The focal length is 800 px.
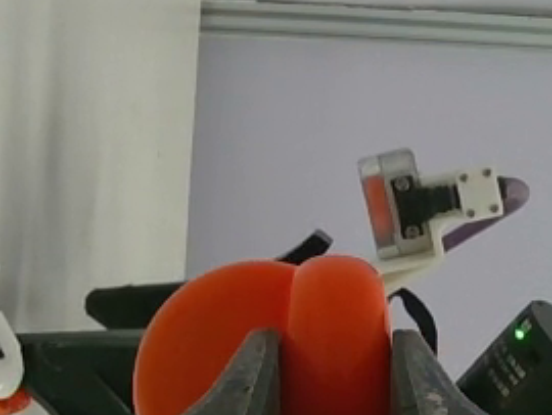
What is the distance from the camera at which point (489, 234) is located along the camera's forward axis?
34.74 inches

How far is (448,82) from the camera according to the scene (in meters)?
0.909

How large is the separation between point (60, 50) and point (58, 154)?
49mm

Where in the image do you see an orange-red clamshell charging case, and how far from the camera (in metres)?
(336, 364), 0.133 metres

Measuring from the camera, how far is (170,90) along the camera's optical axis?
699 mm

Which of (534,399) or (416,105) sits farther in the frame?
(416,105)

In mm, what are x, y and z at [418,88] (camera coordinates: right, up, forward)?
(164, 135, 910)

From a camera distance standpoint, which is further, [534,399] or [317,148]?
[317,148]

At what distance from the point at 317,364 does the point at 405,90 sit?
805 millimetres

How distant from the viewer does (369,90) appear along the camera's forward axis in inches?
35.88

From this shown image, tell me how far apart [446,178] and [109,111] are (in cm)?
24.7

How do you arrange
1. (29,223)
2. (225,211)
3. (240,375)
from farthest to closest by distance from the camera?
(225,211)
(29,223)
(240,375)

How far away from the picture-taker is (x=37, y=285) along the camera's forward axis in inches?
14.17

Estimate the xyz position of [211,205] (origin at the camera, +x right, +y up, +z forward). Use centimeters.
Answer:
(-6.9, 0.2, 89.6)

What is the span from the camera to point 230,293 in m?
0.154

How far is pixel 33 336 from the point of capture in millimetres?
309

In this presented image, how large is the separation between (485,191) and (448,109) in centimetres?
62.9

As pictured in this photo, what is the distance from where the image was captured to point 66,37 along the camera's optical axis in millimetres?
394
